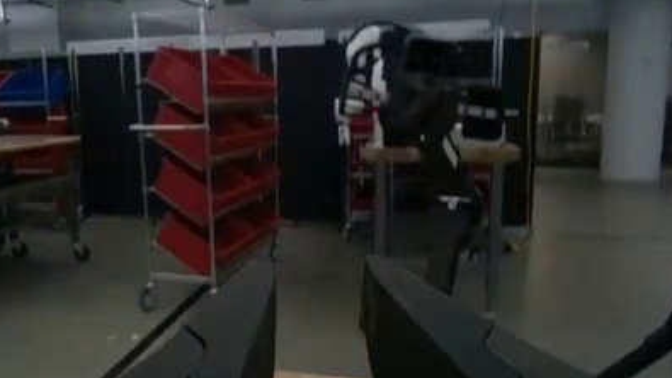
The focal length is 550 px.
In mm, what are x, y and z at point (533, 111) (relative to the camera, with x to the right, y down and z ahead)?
(1584, -632, 4676)

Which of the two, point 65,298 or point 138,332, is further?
point 65,298

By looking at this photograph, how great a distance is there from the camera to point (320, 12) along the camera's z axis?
5368mm

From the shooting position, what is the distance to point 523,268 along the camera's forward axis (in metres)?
3.911

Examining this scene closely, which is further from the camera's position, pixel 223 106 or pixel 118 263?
pixel 118 263

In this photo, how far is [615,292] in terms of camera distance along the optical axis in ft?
11.549

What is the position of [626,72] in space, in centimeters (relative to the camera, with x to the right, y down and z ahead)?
(270.4, -109.7, 546.9)

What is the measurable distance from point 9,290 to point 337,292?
2144 mm

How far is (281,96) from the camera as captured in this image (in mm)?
4726

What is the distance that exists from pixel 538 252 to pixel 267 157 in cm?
212.3

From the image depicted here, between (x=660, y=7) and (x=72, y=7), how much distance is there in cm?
568.0

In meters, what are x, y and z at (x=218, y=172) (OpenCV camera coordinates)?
(-0.723, -0.099, 3.302)

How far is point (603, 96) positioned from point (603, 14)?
76.3 cm

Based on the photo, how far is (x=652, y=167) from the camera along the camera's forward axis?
18.215 feet

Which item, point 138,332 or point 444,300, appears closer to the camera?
point 444,300

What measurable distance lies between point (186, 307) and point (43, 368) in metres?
0.913

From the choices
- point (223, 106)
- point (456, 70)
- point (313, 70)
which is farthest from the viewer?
point (313, 70)

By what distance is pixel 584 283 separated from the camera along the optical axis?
3642mm

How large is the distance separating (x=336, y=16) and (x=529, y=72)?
1869 mm

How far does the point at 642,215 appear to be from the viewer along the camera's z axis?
5.301 meters

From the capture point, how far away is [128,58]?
191.58 inches

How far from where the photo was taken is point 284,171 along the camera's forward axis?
4.822 m

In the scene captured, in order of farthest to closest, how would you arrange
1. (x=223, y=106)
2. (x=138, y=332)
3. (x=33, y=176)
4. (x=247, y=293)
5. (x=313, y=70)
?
(x=313, y=70), (x=33, y=176), (x=223, y=106), (x=138, y=332), (x=247, y=293)
